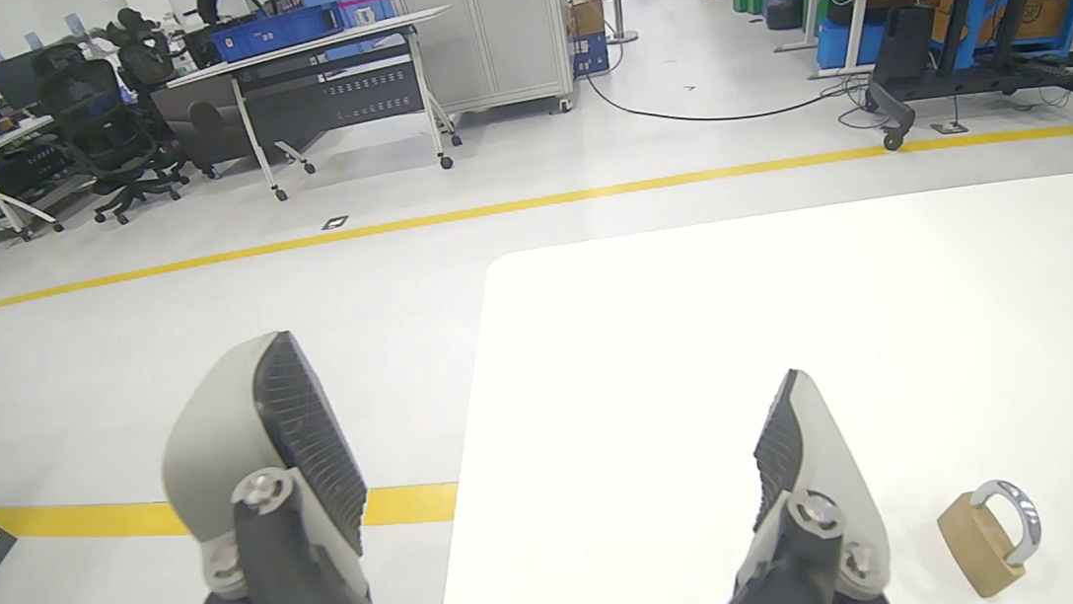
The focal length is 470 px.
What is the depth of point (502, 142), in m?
2.901
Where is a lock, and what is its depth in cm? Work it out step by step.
Position in the image: (987, 539)
Endpoints: (967, 492), (1022, 575)
Size in the image = √((1022 - 967)² + (575 - 492)²) = 100 px
Physical size ≈ 4.4 cm
Distance = focal length × physical size / size in the image = 470 × 4.4 / 100 = 20.7 cm
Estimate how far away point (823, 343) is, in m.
0.362
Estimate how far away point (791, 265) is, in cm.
42.9
